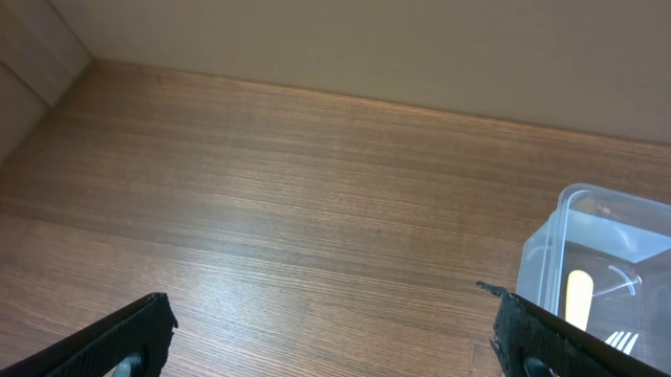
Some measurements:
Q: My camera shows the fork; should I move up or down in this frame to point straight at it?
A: down
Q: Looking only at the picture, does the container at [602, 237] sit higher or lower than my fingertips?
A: higher
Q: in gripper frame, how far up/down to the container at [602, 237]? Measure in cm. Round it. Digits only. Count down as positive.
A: +11
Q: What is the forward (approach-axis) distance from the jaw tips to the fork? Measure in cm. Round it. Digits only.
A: 15
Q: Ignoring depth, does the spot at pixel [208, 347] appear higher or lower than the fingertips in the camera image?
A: lower
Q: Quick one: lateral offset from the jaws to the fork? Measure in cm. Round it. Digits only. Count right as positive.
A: +27
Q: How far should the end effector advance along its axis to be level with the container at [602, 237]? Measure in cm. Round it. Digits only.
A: 20
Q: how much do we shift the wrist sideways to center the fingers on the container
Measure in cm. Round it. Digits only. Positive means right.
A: +26
